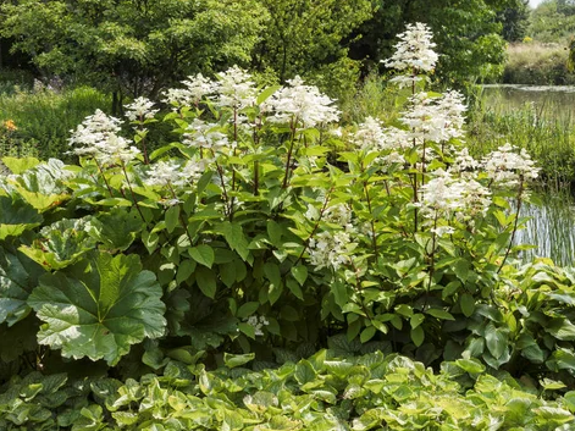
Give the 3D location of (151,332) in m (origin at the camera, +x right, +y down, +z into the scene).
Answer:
(-0.43, 0.37, 2.23)

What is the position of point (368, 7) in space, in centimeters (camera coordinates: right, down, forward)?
(123, -317, 1056)

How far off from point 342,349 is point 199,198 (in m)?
0.74

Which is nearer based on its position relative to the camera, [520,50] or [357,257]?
[357,257]

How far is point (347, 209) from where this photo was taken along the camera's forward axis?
2.52 metres

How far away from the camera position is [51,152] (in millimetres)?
7644

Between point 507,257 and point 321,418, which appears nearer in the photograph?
point 321,418

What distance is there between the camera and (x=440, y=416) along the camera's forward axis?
6.51ft

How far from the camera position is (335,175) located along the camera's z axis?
2421 millimetres

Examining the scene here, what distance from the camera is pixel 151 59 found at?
309 inches

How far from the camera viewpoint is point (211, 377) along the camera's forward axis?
88.9 inches

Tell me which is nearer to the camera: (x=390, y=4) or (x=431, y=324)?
(x=431, y=324)

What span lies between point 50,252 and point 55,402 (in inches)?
19.1

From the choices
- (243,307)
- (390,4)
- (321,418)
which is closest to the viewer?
(321,418)

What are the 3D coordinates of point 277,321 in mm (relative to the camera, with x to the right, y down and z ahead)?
(-36, 393, 2602)

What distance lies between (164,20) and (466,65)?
8460mm

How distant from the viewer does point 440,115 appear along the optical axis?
2356 mm

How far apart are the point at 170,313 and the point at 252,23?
6.09 meters

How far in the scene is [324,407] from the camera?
2210 millimetres

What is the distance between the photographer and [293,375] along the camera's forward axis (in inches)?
90.0

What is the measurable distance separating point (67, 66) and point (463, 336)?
6791 mm

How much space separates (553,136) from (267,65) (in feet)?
13.3

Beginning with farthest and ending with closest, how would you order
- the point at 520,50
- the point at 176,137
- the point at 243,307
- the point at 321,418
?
the point at 520,50 → the point at 176,137 → the point at 243,307 → the point at 321,418
